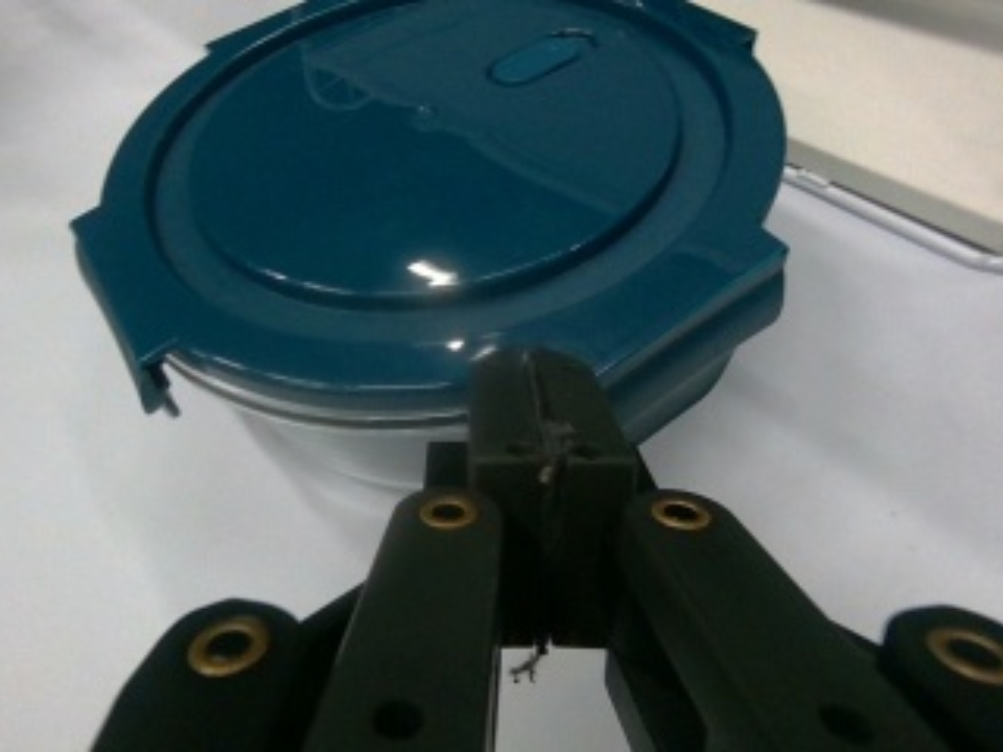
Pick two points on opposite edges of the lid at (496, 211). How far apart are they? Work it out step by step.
Real span ~ 14.2 cm
Opposite edges: (92, 211), (766, 211)
Apparent span = 766 - 92 = 674 px
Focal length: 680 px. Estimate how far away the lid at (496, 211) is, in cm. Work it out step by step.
Depth = focal length * real span / apparent span = 680 * 14.2 / 674 = 14.3 cm
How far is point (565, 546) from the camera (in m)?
0.077
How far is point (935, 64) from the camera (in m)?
0.225
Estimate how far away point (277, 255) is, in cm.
13.6
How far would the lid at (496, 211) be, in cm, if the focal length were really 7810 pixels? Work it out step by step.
Depth = focal length * real span / apparent span = 7810 * 14.2 / 674 = 164.5 cm
